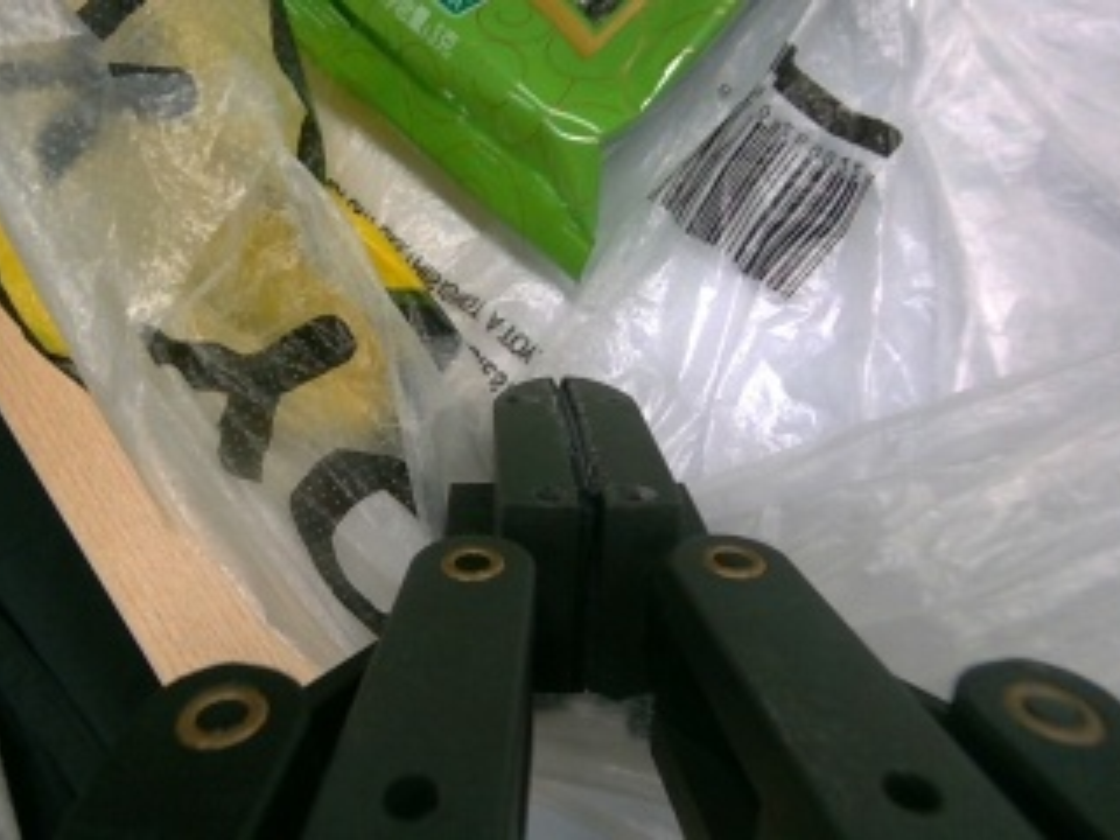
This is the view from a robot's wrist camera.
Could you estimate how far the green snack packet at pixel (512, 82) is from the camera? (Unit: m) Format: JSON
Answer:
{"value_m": 0.107}
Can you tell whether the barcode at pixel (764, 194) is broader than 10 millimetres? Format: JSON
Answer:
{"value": true}
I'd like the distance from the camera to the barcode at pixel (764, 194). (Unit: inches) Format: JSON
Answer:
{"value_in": 4.3}
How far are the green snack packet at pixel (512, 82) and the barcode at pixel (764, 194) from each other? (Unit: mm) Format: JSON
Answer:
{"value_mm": 40}
